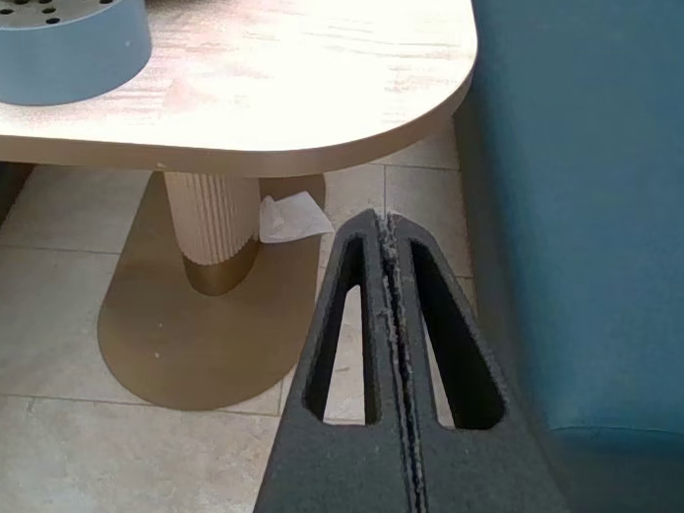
[request] Need to know the nearer one: the surface at (611, 275) or the surface at (385, 3).
[reply] The surface at (385, 3)
[request] What's the distance to the surface at (676, 239) from the camera position? A rough figure will do.
[reply] 72cm
[request] Under 240cm from the camera, the surface at (546, 19)? (yes/no)
[reply] Yes
[request] Tell me how far into the scene the surface at (587, 304) sits, measured from the camera. A rough figure will do.
[reply] 65cm
[request] i need the depth for the surface at (559, 34)
A rough figure will do.
[reply] 102cm
